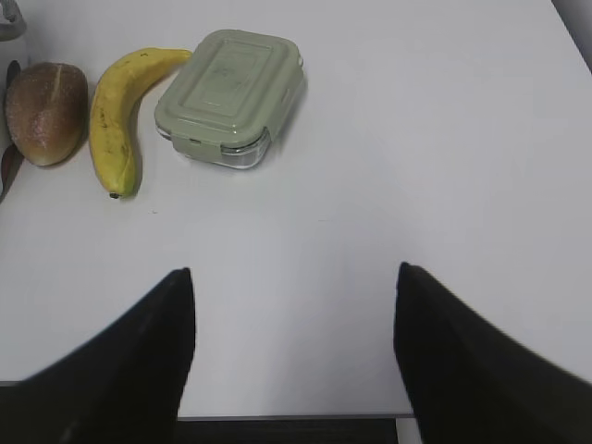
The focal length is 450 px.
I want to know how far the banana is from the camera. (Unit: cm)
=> 47.0 cm
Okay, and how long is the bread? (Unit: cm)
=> 9.7 cm
